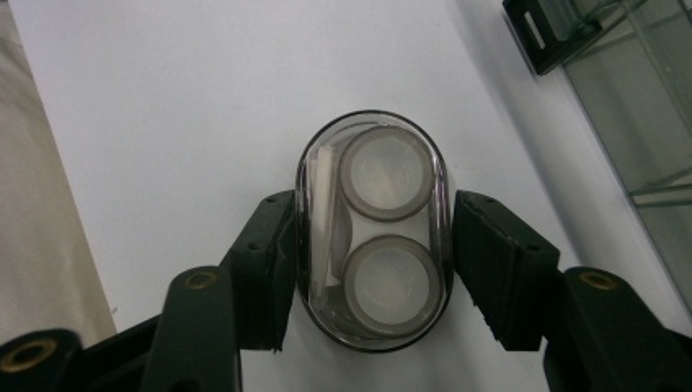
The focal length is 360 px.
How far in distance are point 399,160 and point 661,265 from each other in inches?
3.55

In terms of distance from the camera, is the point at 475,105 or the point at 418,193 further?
the point at 475,105

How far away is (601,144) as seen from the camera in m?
0.11

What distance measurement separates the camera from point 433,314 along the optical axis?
78mm

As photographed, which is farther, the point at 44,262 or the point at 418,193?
the point at 44,262

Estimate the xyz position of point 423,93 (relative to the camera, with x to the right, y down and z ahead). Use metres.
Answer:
(0.025, -0.033, 0.115)

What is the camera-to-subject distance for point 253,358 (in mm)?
109

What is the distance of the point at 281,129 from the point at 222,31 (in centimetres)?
4.1

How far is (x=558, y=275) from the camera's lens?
0.06 m

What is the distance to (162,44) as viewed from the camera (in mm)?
122

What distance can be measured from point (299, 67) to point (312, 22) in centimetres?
1.7

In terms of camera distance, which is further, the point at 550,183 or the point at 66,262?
the point at 66,262

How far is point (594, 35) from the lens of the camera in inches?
3.51

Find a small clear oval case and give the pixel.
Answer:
(372, 231)

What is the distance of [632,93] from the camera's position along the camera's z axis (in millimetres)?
90

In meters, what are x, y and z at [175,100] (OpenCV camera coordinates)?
(-0.057, -0.032, 0.120)

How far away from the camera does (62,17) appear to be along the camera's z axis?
0.12 meters

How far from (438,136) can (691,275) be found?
0.08 metres
